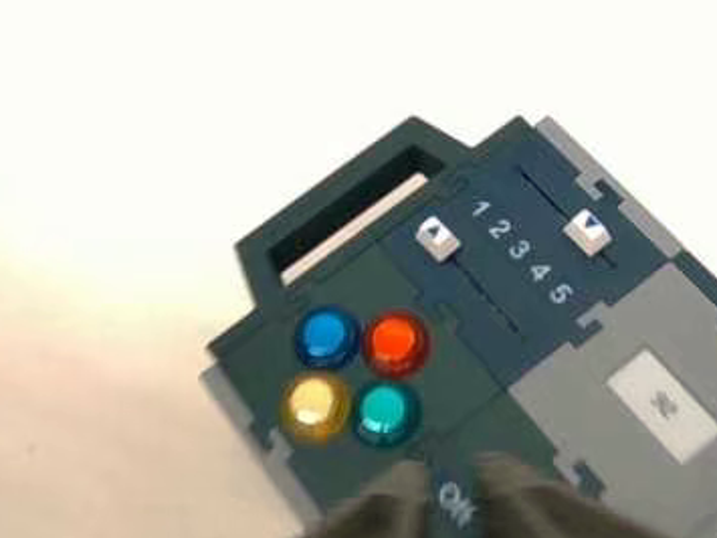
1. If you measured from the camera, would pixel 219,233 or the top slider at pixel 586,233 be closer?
The closer one is the top slider at pixel 586,233.
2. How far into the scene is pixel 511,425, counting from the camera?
Approximately 38.1 centimetres.
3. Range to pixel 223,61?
I'd say 60.5 centimetres.
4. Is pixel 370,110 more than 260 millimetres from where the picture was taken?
Yes.
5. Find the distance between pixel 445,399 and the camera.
Depth: 39.2 centimetres.
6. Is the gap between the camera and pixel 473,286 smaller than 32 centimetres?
No.
